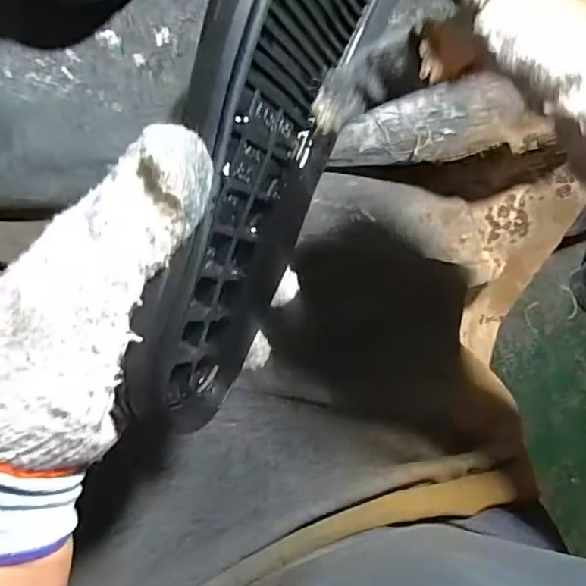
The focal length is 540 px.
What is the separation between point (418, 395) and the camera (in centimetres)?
42.5

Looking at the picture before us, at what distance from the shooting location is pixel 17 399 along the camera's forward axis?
17.0 centimetres

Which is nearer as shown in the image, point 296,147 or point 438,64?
point 438,64

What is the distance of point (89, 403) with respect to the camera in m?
0.183

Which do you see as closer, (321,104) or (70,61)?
(321,104)

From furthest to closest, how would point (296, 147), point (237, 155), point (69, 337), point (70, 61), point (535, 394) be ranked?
point (535, 394), point (70, 61), point (296, 147), point (237, 155), point (69, 337)

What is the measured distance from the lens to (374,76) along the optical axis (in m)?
0.244

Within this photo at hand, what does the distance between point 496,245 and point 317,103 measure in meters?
0.360

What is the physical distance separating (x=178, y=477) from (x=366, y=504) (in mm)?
146

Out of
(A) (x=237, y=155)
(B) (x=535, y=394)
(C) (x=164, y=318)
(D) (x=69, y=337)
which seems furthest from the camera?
(B) (x=535, y=394)

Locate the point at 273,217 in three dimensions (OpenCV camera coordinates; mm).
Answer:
(-8, -34, 250)

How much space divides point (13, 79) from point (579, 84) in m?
0.381

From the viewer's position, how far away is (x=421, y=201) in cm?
49.3

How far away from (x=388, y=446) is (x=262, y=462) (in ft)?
0.330

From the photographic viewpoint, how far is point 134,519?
15.25 inches

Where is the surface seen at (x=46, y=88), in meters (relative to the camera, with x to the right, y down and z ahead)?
(-0.177, -0.147, 0.403)

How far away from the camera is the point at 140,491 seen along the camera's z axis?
0.396m

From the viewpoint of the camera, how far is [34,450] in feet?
0.594

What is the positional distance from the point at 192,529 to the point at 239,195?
279mm

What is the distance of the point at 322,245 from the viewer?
0.421m

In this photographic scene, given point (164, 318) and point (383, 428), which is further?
point (383, 428)

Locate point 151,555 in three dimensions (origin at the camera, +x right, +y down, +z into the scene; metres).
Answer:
(-0.100, 0.187, 0.380)

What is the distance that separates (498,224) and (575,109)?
0.383 meters
